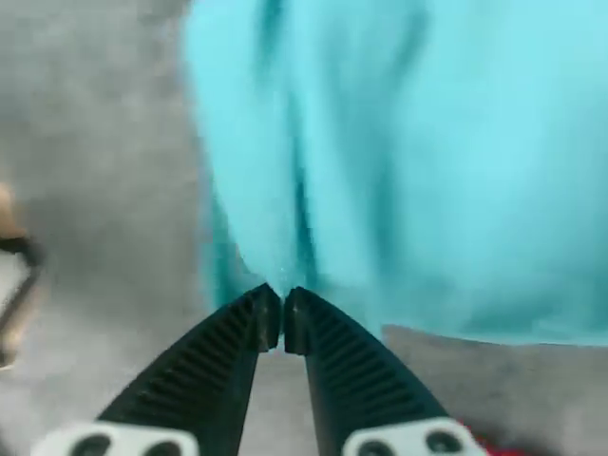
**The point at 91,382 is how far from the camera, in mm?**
210mm

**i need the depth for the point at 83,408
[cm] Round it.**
22cm

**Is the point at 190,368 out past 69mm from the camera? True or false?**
true

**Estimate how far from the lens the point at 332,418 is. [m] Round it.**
0.08m

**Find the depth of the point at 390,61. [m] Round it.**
0.12m

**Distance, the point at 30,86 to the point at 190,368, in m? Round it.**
0.12m

